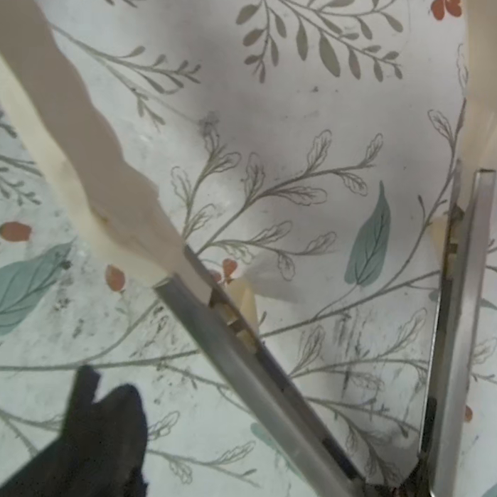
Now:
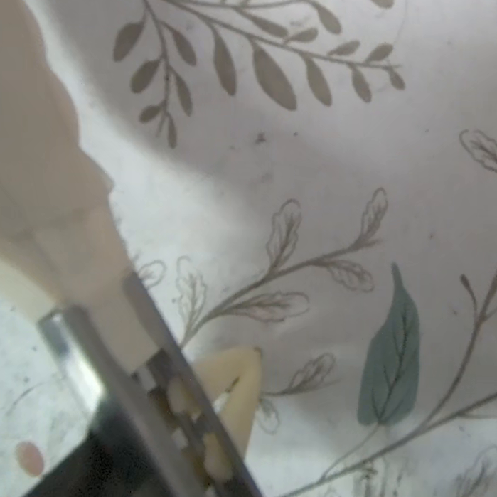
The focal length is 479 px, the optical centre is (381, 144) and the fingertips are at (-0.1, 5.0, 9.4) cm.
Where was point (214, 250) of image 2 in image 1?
[274, 152]
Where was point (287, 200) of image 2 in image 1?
[325, 130]
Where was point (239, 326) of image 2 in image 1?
[281, 204]
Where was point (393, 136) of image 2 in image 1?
[391, 104]
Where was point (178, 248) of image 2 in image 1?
[251, 146]
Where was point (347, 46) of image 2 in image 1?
[373, 47]
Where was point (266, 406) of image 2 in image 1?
[288, 261]
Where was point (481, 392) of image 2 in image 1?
[421, 271]
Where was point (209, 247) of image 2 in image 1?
[271, 150]
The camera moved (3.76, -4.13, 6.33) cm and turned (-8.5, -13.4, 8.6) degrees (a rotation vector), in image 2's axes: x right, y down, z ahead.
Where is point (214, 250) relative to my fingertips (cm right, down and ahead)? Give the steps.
In image 1: (274, 152)
Lens distortion: small
Corrected for the turn = (274, 152) rotated by (8.5, 13.4, -8.6) degrees = (384, 89)
Shift in x = 384 - 214 = 170 px
Pixels from centre = 384 - 381 = 3 px
Depth = (focal length * move right - pixels from centre * move ahead) / shift = (479 * 3.76 - 3 * 6.33) / 170 = (1801.04 - 18.99) / 170 = 1782.05 / 170 = 10.5 cm
Right of the camera = (x - centre x) * depth / focal length = (214 - 381) * 10.5 / 479 = -3.7 cm
Down from the camera = (y - centre y) * depth / focal length = (250 - 144) * 10.5 / 479 = 2.3 cm
From the fingertips = (right, down, depth) - fingertips = (-3.7, 2.3, 10.5) - (-0.1, 5.0, 9.4) = (-3.6, -2.7, 1.1) cm
Would the fingertips close on that exact spot? no
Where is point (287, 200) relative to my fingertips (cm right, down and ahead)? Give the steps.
In image 1: (325, 130)
Lens distortion: small
Corrected for the turn = (325, 130) rotated by (8.5, 13.4, -8.6) degrees = (430, 58)
Shift in x = 430 - 287 = 143 px
Pixels from centre = 430 - 381 = 49 px
Depth = (focal length * move right - pixels from centre * move ahead) / shift = (479 * 3.76 - 49 * 6.33) / 143 = (1801.04 - 310.17) / 143 = 1490.87 / 143 = 10.4 cm
Right of the camera = (x - centre x) * depth / focal length = (287 - 381) * 10.4 / 479 = -2.0 cm
Down from the camera = (y - centre y) * depth / focal length = (200 - 144) * 10.4 / 479 = 1.2 cm
From the fingertips = (right, down, depth) - fingertips = (-2.0, 1.2, 10.4) - (-0.1, 5.0, 9.4) = (-1.9, -3.8, 1.0) cm
Would the fingertips close on that exact spot? no
